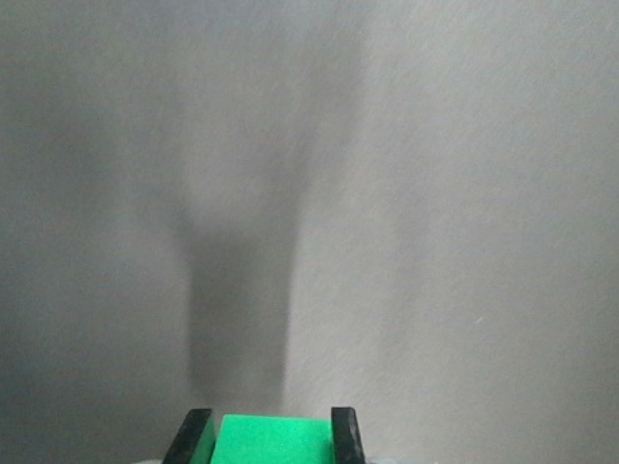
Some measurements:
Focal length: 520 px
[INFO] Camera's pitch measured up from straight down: 11 degrees
